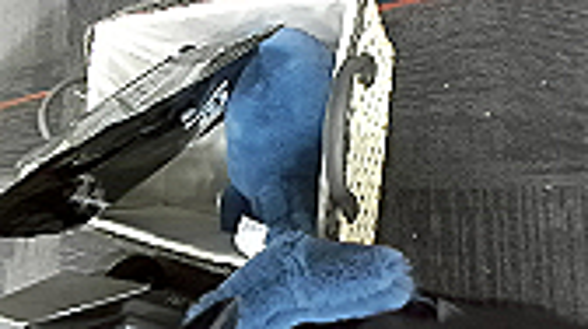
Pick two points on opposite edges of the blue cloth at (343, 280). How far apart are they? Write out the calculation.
Real span ≈ 12.4 cm
Endpoints: (225, 280), (411, 280)
Span in pixels = 411 − 225 = 186 px
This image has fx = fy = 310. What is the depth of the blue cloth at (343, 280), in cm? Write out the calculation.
Depth = focal length × real span / span in pixels = 310 × 12.4 / 186 = 20.7 cm
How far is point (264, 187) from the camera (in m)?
0.34
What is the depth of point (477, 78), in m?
0.37
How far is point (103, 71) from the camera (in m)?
0.43
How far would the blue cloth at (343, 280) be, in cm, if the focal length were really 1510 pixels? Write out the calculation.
Depth = focal length × real span / span in pixels = 1510 × 12.4 / 186 = 100.7 cm
